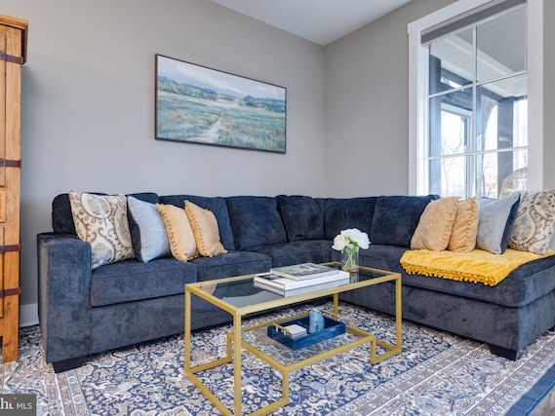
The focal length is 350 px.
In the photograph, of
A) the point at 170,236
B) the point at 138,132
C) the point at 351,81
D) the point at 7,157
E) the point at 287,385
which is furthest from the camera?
the point at 351,81

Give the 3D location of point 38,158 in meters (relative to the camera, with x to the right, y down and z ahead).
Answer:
(-1.68, -0.35, 2.47)

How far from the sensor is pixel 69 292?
69.3 inches

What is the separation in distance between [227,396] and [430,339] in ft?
4.31

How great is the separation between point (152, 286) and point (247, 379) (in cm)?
75

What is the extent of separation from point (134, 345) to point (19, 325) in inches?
39.3

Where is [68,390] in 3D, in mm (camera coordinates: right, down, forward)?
(-938, 820, 1575)

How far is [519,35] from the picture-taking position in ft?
8.81

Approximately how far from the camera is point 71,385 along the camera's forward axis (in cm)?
162

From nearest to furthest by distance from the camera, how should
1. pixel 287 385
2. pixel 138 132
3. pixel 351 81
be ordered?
pixel 287 385 → pixel 138 132 → pixel 351 81

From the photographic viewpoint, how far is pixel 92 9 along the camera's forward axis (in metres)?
2.66

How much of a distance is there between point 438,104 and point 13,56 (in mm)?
3219

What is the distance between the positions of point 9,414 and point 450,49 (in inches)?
153

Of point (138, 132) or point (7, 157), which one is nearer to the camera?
point (7, 157)

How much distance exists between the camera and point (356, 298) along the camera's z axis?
2.68 meters

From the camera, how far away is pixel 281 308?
269 cm

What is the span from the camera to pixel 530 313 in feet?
6.21

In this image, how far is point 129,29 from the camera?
2.82 m

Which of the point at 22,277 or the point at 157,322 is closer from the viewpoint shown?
the point at 157,322

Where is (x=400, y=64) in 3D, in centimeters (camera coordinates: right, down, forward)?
(120, -140, 338)

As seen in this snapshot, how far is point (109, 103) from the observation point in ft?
9.02

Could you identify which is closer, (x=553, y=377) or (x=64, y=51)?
(x=553, y=377)

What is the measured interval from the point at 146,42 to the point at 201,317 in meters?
2.27
